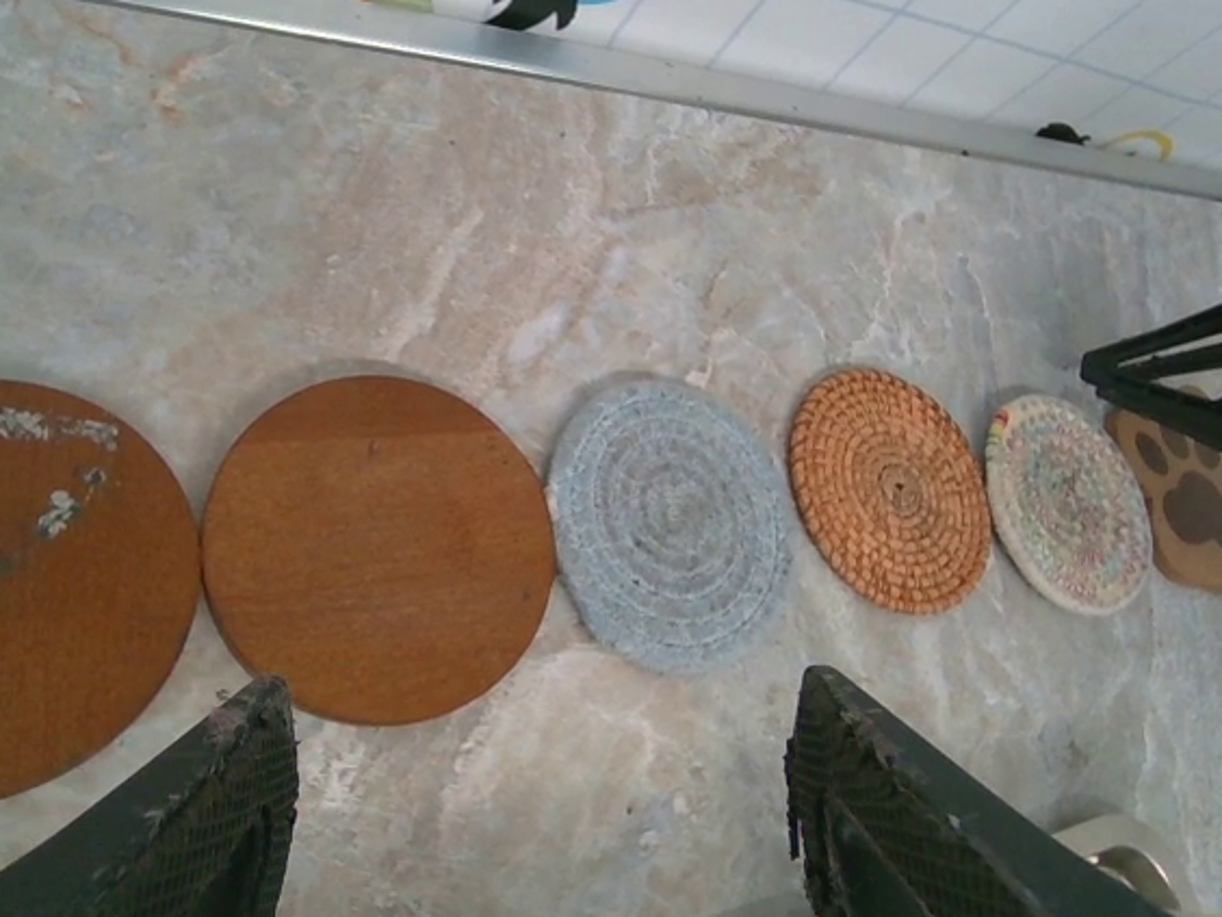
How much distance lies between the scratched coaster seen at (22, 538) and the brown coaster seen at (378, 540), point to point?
0.095 meters.
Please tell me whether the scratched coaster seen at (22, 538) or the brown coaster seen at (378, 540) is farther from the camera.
The brown coaster.
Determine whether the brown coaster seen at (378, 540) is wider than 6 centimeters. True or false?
True.
